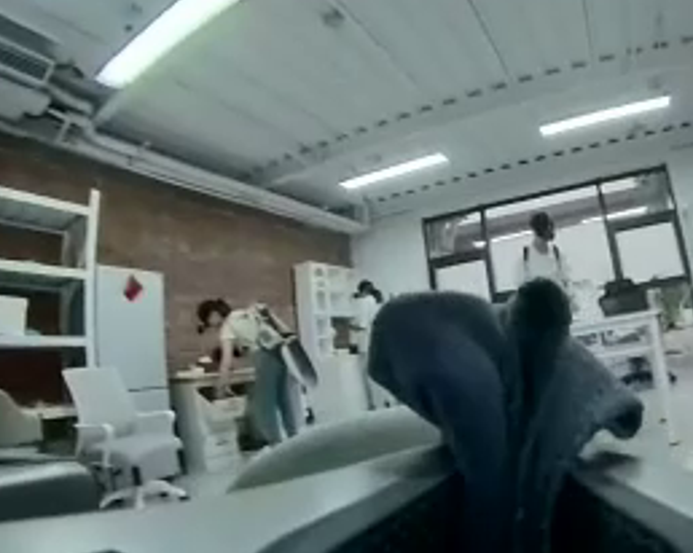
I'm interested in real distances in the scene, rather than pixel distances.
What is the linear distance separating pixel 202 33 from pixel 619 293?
432.3 centimetres

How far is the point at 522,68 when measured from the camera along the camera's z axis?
2.86m

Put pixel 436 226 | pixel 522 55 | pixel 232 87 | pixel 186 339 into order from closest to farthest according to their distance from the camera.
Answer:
pixel 522 55, pixel 232 87, pixel 186 339, pixel 436 226

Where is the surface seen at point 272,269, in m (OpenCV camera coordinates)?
(-0.862, -0.075, 4.987)

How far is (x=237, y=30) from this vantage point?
262.3cm

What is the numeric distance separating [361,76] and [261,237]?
7.787 feet

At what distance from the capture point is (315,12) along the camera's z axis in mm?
2447

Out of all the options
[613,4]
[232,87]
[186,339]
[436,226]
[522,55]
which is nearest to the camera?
[613,4]

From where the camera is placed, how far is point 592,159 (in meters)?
4.05

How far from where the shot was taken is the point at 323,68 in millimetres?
3036

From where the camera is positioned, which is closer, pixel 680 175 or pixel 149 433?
pixel 149 433

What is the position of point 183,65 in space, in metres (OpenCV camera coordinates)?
(-1.297, -1.509, 2.961)

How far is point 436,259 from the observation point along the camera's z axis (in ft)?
16.98

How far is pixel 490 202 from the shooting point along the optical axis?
4.78 m

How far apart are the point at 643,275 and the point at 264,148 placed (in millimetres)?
4455

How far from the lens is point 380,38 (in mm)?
2671

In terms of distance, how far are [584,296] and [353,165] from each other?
313.7 centimetres

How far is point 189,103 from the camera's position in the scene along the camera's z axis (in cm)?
346.0

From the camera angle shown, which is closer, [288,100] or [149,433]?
[149,433]

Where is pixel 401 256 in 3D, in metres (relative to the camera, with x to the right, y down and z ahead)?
(0.715, -0.267, 5.444)

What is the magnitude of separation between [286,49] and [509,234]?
3231mm

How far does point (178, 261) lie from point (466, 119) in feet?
9.85
